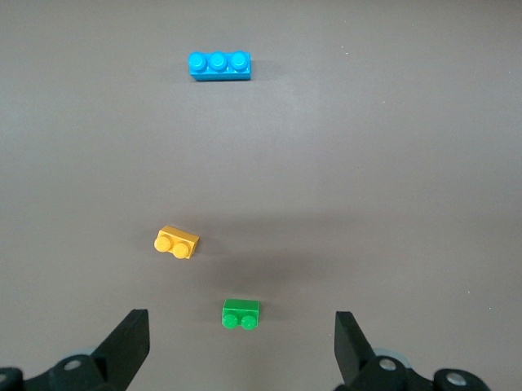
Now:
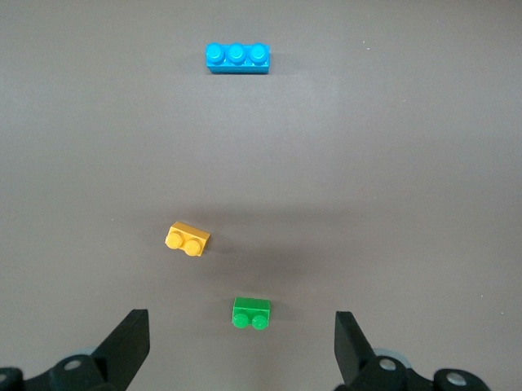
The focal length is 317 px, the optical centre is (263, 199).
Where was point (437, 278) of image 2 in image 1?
[424, 276]
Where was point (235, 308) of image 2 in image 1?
[224, 309]
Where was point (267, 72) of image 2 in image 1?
[249, 78]
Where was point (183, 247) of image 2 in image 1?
[171, 250]
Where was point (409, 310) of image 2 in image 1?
[397, 308]
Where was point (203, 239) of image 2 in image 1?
[192, 242]
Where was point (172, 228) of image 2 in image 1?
[161, 232]
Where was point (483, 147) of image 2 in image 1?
[463, 146]
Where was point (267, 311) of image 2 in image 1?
[257, 312]
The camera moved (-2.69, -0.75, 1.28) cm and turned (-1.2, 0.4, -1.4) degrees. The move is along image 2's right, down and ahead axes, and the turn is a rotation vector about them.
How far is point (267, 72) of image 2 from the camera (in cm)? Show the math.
Same point in image 1: (249, 78)
Lens distortion: small
With the camera's turn undone = (249, 78) rotated by (1.2, -0.4, 1.4) degrees = (250, 70)
Parallax in x = 250 - 267 = -17 px
Pixels from centre = 250 - 263 = -13 px
Depth = (focal length * move right - pixels from centre * move ahead) / parallax = (317 * (-2.69) - (-13) * 1.28) / (-17) = (-852.73 - (-16.64)) / (-17) = -836.09 / (-17) = 49.2 cm
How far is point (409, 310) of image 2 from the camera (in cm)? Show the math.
Same point in image 1: (397, 308)
Lens distortion: small
With the camera's turn undone = (397, 308) rotated by (1.2, -0.4, 1.4) degrees = (391, 303)
Parallax in x = 391 - 409 = -18 px
Pixels from centre = 391 - 263 = 128 px
Depth = (focal length * move right - pixels from centre * move ahead) / parallax = (317 * (-2.69) - 128 * 1.28) / (-18) = (-852.73 - 163.84) / (-18) = -1016.57 / (-18) = 56.5 cm
